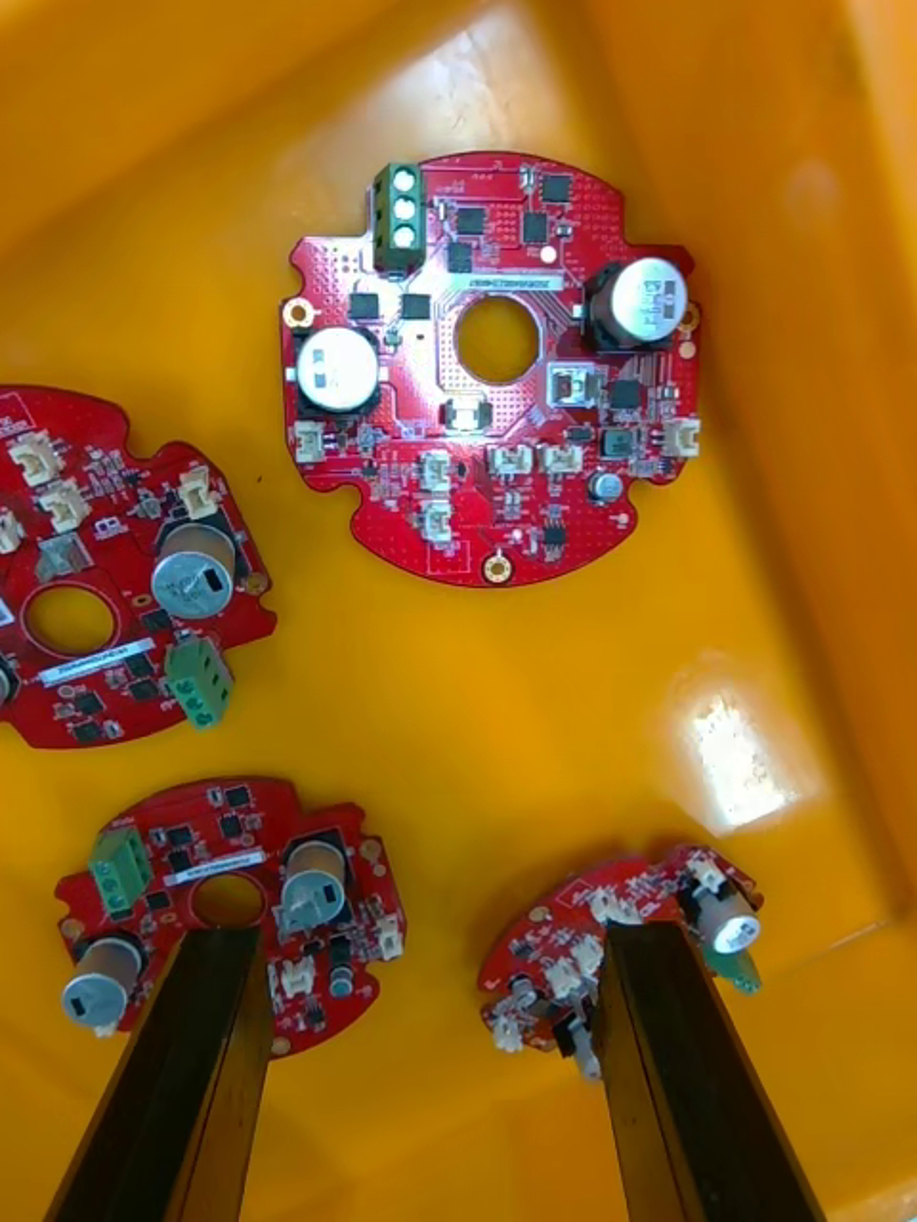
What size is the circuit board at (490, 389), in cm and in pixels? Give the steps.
Physical span: about 9.0 cm
Opposite edges: (490, 153), (490, 585)
Span in pixels = 585 - 153 = 432 px
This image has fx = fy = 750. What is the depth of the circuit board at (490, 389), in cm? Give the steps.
Depth = focal length * physical span / span in pixels = 750 * 9.0 / 432 = 15.6 cm
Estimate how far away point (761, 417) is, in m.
0.171
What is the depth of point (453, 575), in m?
0.170
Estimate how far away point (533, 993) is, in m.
0.222
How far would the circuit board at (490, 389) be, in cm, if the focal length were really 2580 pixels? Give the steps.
Depth = focal length * physical span / span in pixels = 2580 * 9.0 / 432 = 53.8 cm
